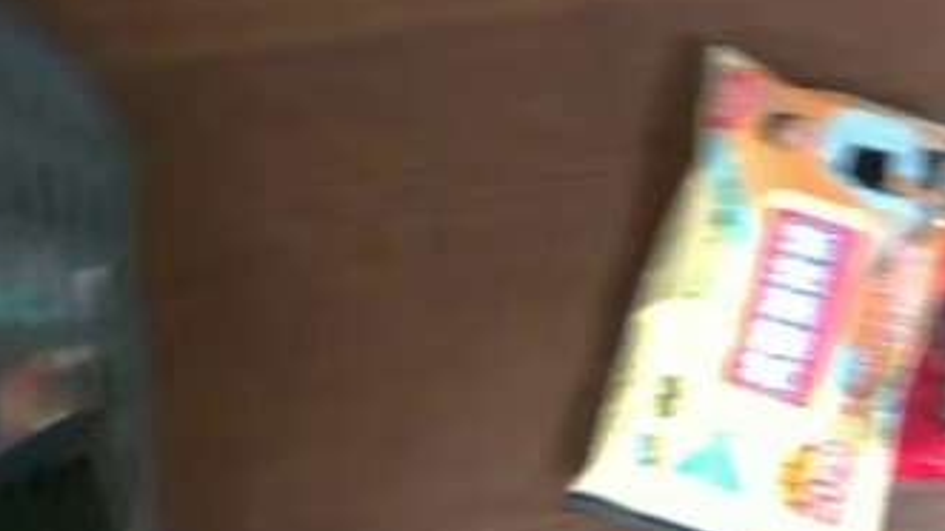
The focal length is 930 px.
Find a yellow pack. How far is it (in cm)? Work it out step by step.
Pixel: (740, 461)
Opposite edges: (642, 279), (915, 365)
Apparent size = sqrt((915 - 642)^2 + (365 - 279)^2) = 286 px
Real size: about 12.8 cm
Depth = focal length * real size / apparent size = 930 * 12.8 / 286 = 41.6 cm
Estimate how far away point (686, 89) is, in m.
0.472
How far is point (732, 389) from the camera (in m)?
0.415
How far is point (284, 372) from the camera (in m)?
0.443
